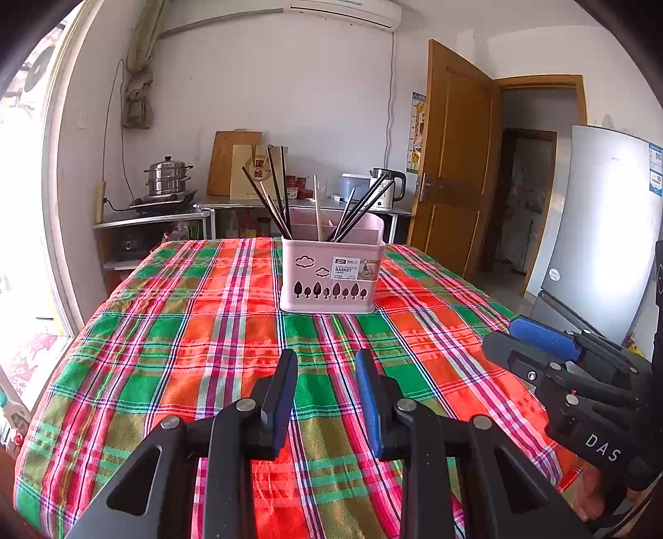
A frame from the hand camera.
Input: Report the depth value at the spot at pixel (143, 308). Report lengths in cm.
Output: About 32.2 centimetres
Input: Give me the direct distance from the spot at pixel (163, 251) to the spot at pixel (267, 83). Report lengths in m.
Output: About 1.444 metres
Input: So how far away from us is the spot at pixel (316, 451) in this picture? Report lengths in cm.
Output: About 18.3 centimetres
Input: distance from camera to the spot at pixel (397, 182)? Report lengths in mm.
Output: About 1326 millimetres
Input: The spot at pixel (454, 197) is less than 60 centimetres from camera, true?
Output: No
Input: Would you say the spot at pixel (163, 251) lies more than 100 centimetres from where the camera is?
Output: No
